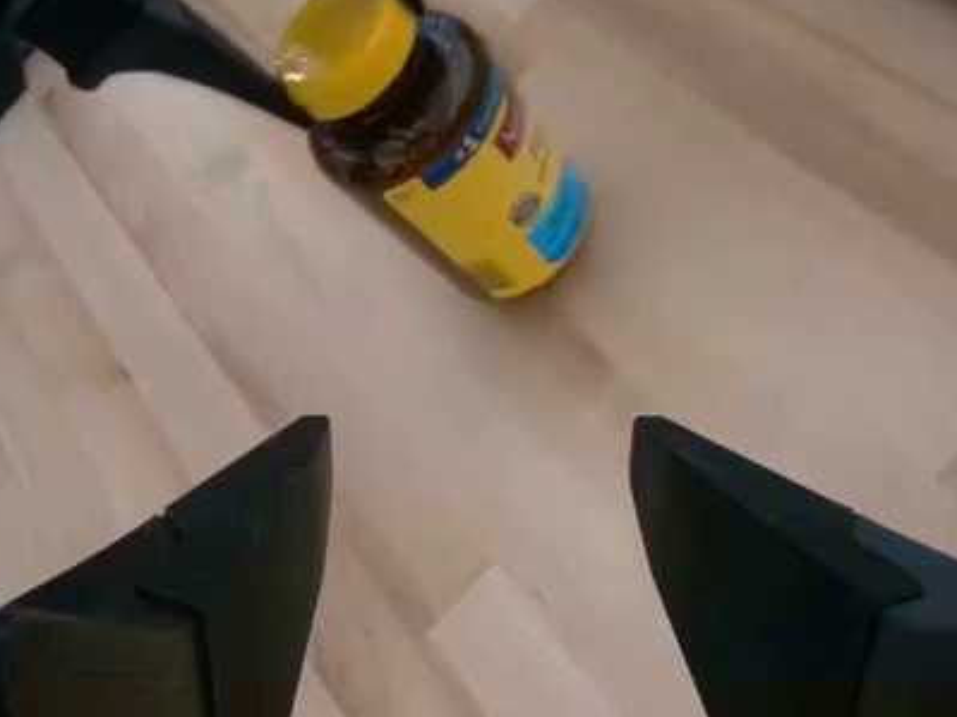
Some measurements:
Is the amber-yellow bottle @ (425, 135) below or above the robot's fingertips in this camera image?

above

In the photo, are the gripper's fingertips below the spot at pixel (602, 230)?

yes

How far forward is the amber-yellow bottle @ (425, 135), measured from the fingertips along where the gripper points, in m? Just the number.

0.164

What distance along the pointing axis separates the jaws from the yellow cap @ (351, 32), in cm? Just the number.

16.1

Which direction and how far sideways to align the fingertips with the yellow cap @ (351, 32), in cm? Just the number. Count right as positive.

-3.1

